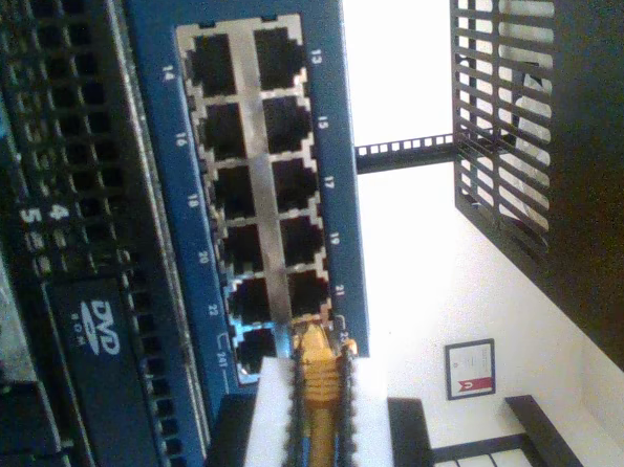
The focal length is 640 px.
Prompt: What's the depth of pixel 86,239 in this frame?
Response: 13 centimeters from the camera.

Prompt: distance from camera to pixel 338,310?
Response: The depth is 16 centimeters.

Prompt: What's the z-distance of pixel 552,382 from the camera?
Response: Roughly 467 centimeters from the viewpoint.

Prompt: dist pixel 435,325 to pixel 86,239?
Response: Best guess: 439 centimeters.

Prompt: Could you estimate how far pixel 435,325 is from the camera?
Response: It's about 439 centimeters away.

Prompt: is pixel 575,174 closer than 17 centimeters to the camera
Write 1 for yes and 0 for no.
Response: 0

